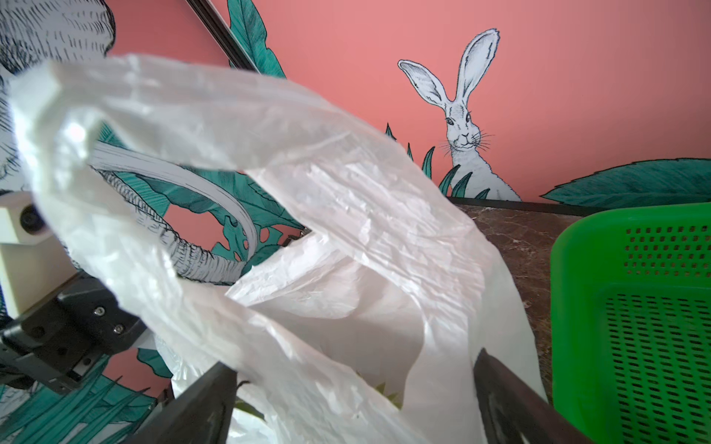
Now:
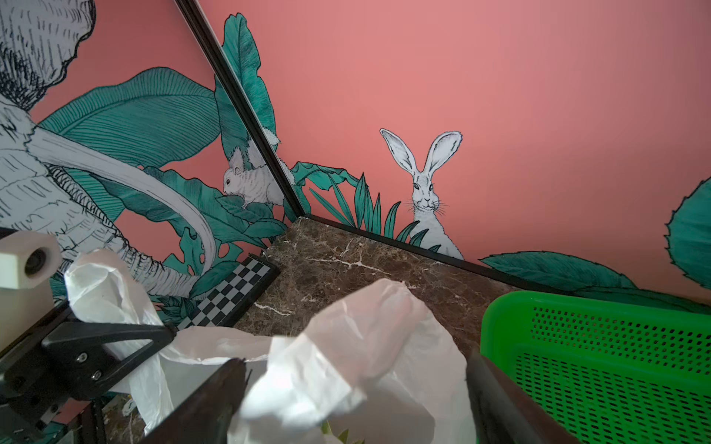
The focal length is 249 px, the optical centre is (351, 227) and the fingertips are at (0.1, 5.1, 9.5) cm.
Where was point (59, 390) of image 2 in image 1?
[87, 345]
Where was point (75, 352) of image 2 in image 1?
[91, 306]
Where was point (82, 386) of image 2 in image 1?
[107, 340]
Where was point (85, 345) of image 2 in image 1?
[98, 298]
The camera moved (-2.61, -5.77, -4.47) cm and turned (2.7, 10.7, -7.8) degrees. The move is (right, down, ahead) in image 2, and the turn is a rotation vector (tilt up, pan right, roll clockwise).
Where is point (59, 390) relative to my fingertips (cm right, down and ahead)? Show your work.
Match in image 1: (87, 345)
Lens distortion: small
Without the rotation = (87, 345) rotated by (-2.7, -10.7, 7.8) degrees = (-69, 343)
Parallax in x = -69 − 59 = -128 px
Pixels from centre = -69 − 351 = -420 px
Depth = (focal length × move right − pixels from centre × move ahead) ÷ parallax = (249 × (-2.61) − (-420) × (-4.47)) ÷ (-128) = (-649.89 − 1877.4) ÷ (-128) = -2527.29 ÷ (-128) = 19.7 cm
Right of the camera ≈ -23.2 cm
Down from the camera ≈ 12.0 cm
From the fingertips = (right, down, depth) − fingertips = (-23.2, 12.0, 19.7) − (0.1, 5.1, 9.5) = (-23.3, 6.9, 10.2) cm
If I closed now, would that point be between the fingertips? no
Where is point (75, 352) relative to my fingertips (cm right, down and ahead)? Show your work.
Match in image 1: (91, 306)
Lens distortion: small
Without the rotation = (91, 306) rotated by (-2.7, -10.7, 7.8) degrees = (-50, 292)
Parallax in x = -50 − 75 = -125 px
Pixels from centre = -50 − 351 = -401 px
Depth = (focal length × move right − pixels from centre × move ahead) ÷ parallax = (249 × (-2.61) − (-401) × (-4.47)) ÷ (-125) = (-649.89 − 1792.47) ÷ (-125) = -2442.36 ÷ (-125) = 19.5 cm
Right of the camera ≈ -21.7 cm
Down from the camera ≈ 9.1 cm
From the fingertips = (right, down, depth) − fingertips = (-21.7, 9.1, 19.5) − (0.1, 5.1, 9.5) = (-21.8, 4.0, 10.0) cm
If I closed now, would that point be between the fingertips? no
